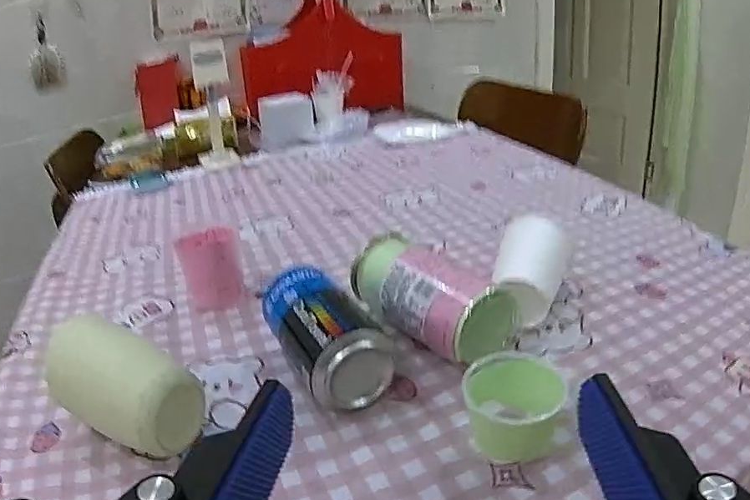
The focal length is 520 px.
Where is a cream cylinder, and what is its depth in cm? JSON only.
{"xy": [124, 385], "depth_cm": 26.6}
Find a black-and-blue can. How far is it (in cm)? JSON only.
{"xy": [329, 335], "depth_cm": 32.0}
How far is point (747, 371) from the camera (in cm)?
36.0
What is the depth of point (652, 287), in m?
0.487
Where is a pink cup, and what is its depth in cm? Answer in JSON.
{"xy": [210, 265], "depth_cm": 43.6}
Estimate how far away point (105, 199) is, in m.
0.753
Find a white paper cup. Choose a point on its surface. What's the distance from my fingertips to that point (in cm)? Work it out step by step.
Where the fingertips would meet: pixel (431, 387), depth ≈ 13.1 cm
White paper cup: pixel (529, 268), depth ≈ 41.7 cm
Forward = object depth − fingertip depth = 41.7 − 13.1 = 28.6 cm
Right of the fingertips ≈ 8.0 cm
Down from the fingertips ≈ -2.3 cm
Straight-line distance = √(forward² + right² + down²) = √(28.6² + 8.0² + (-2.3)²) = 29.8 cm
